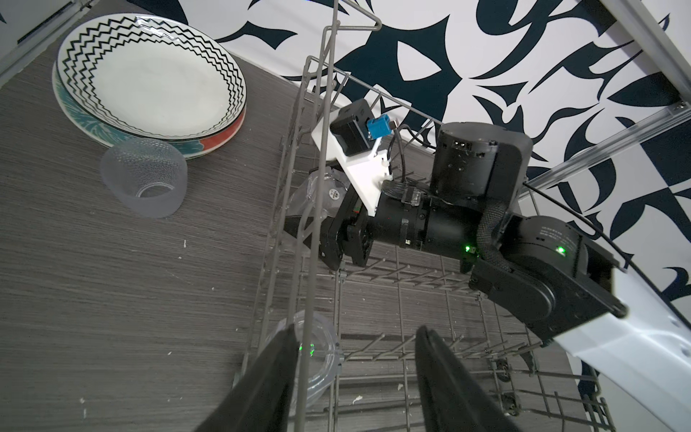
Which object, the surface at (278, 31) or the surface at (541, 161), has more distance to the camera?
the surface at (541, 161)
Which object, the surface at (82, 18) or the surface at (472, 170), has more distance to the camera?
the surface at (82, 18)
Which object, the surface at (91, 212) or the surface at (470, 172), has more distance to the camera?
the surface at (91, 212)
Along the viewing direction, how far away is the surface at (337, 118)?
19.8 centimeters
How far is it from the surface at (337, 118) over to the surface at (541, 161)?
83.9 centimeters
